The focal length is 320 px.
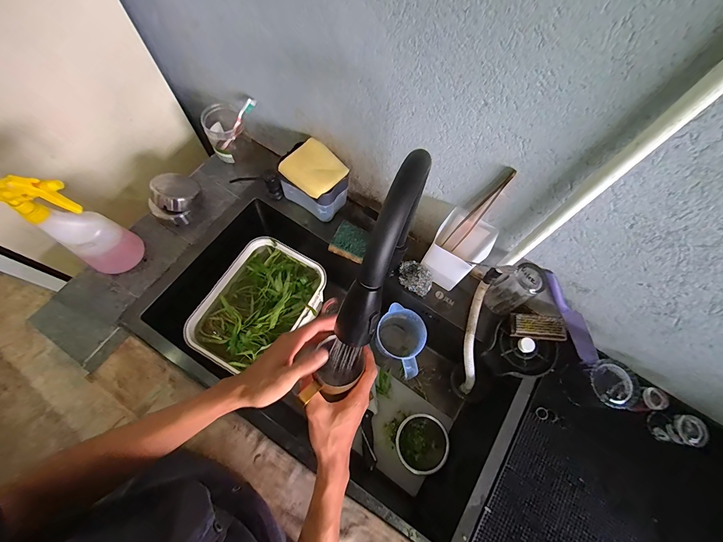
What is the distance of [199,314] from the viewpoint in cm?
65.3

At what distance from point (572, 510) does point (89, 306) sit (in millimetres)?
974

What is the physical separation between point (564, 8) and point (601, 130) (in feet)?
0.426

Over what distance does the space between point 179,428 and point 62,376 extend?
4.868 ft

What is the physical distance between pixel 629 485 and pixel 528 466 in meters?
0.182

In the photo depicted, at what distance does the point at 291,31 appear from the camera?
48.2 cm

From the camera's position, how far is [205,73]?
705mm

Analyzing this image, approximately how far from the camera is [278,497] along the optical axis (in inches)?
21.05

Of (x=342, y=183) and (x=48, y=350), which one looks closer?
(x=342, y=183)

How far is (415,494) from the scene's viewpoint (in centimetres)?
71.3

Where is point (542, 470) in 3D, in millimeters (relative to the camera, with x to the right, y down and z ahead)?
(329, 362, 579)

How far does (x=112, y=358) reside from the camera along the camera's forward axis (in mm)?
587

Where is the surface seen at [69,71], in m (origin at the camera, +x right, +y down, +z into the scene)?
(-0.524, -0.358, 0.572)

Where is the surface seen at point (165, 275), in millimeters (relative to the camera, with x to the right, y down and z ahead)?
(-407, 10, 663)

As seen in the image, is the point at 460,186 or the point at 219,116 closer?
the point at 460,186

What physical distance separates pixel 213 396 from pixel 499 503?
20.49 inches

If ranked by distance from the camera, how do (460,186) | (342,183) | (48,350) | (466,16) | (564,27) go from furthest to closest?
(48,350) > (342,183) > (460,186) > (466,16) > (564,27)

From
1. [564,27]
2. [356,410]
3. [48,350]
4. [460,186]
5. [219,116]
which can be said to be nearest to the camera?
[564,27]

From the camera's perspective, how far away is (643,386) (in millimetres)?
589

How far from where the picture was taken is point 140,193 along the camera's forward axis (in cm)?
83.7

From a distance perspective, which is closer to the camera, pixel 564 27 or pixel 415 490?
pixel 564 27

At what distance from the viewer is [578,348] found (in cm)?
63.4

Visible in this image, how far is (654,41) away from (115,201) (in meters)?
1.018
